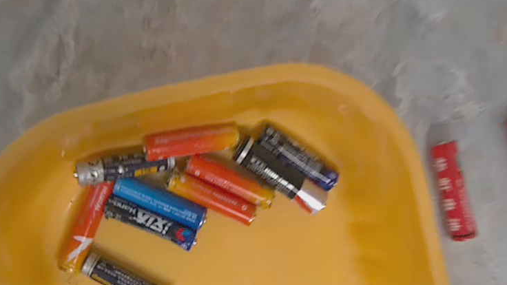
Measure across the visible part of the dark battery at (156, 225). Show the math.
Real size ≈ 4.3 cm
Edges: (105, 205), (195, 240)
Size in the image = √((195 − 105)² + (240 − 205)²) = 97 px
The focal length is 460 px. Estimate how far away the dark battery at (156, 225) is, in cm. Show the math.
Distance = focal length × real size / size in the image = 460 × 4.3 / 97 = 20.4 cm
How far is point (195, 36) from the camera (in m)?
0.219
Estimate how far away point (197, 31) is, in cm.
21.9
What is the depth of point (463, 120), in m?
0.241
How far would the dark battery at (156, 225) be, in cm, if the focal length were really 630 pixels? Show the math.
Distance = focal length × real size / size in the image = 630 × 4.3 / 97 = 27.9 cm
